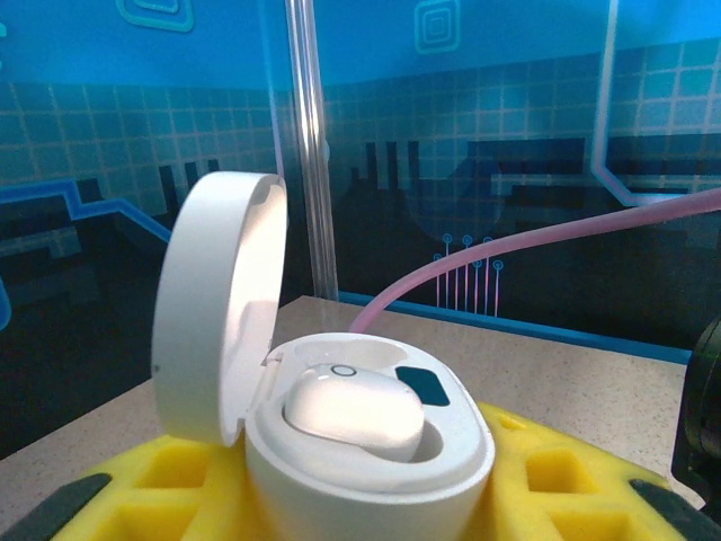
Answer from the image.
<question>What is the distance between the camera and the charging case?</question>
<answer>5.6 cm</answer>
<question>How long is the seated earbud in actual size?</question>
<answer>2.1 cm</answer>
